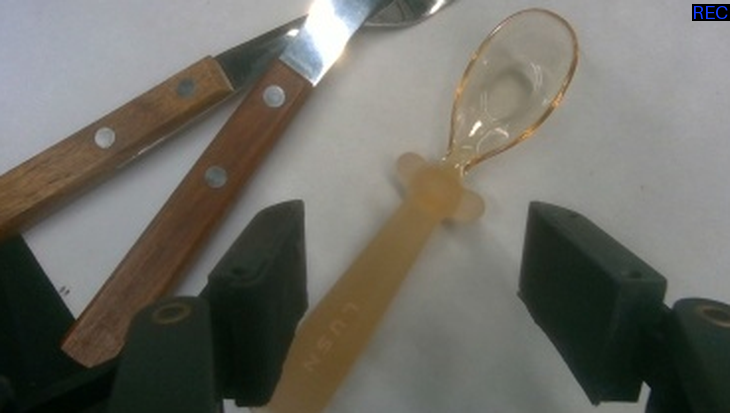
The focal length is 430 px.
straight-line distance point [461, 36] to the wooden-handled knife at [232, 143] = 7.6 centimeters
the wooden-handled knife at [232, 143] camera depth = 11.7 centimeters
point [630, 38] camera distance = 12.8 centimeters
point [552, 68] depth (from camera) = 12.8 centimeters
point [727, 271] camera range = 11.9 centimeters
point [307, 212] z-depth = 12.7 centimeters
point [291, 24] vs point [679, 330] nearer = Point [679, 330]
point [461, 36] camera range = 13.1 centimeters
